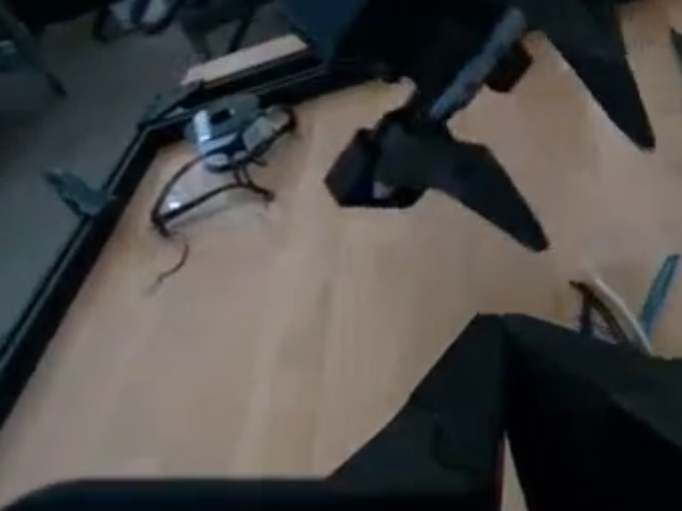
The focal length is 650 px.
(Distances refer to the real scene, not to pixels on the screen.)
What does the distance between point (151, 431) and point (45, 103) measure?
3848 millimetres

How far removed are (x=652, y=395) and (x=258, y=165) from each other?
1.628ft

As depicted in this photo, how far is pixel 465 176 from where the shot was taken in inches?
10.61

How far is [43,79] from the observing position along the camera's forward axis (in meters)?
4.043

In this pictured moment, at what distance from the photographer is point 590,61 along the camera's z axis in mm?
228

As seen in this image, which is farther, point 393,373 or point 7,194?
point 7,194

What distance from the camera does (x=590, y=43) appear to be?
8.97 inches

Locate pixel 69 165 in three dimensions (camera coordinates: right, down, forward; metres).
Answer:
(-1.145, -0.389, 3.012)

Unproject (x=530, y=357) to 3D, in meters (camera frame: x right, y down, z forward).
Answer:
(0.026, 0.014, 0.087)

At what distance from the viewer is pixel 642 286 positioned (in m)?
0.296

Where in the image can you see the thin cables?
(660, 290)

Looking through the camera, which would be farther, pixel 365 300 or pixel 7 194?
pixel 7 194

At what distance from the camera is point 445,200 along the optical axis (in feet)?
1.351

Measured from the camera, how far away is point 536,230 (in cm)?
26.4

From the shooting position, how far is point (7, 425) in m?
0.430

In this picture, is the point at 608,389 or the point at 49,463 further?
the point at 49,463

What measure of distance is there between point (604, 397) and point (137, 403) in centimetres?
35.9

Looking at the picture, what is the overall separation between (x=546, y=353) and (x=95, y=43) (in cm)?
469.6
